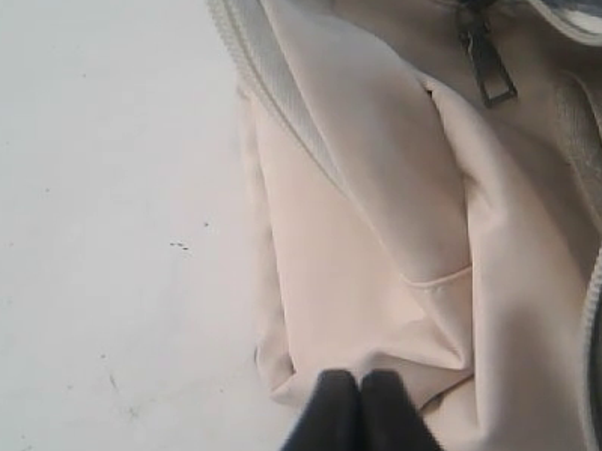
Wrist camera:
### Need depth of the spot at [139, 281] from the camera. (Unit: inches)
It's about 12.4 in away.

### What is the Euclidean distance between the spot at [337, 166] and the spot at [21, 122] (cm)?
approx 27.4 cm

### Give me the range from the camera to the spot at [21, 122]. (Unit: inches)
16.0 in from the camera.

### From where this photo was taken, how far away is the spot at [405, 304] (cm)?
23.3 cm or so.

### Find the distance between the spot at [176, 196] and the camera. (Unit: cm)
Around 35.2 cm.

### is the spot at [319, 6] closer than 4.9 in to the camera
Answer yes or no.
No.

